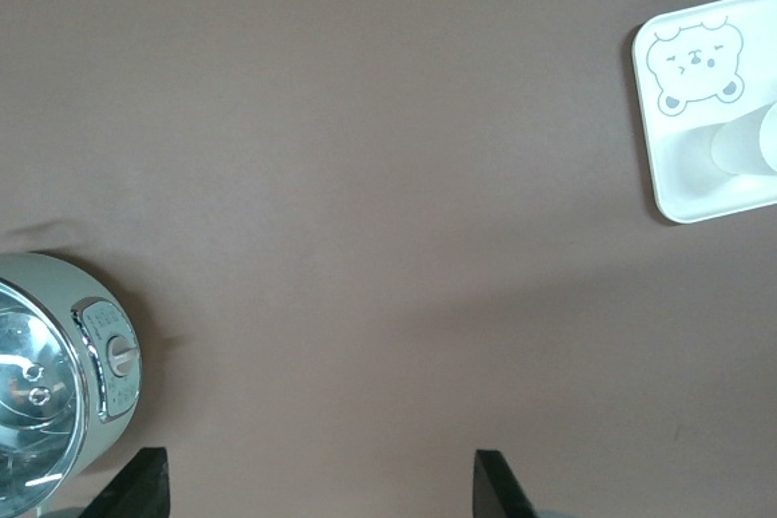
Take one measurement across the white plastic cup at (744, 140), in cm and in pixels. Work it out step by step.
Real size ≈ 5.8 cm
Edges: (744, 115), (744, 174)
Size in the image = 174 - 115 = 59 px
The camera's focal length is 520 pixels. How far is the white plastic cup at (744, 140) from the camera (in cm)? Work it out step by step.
Distance from the camera = focal length × real size / size in the image = 520 × 5.8 / 59 = 51.1 cm
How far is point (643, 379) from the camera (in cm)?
59.2
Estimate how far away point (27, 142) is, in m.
0.565
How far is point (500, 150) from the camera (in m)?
0.565
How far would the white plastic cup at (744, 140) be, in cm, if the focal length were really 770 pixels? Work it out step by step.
Distance from the camera = focal length × real size / size in the image = 770 × 5.8 / 59 = 75.7 cm
